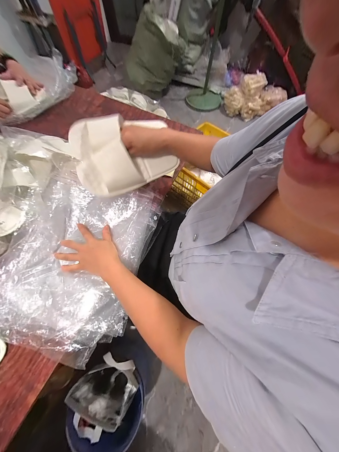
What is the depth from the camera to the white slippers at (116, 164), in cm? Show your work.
Edges: (75, 157), (177, 157)
True span parallel to the image plane ≈ 28.0 cm
Span in pixels = 177 - 75 = 102 px
Focal length ≈ 150 px
Depth = focal length × true span / span in pixels = 150 × 28.0 / 102 = 41.2 cm
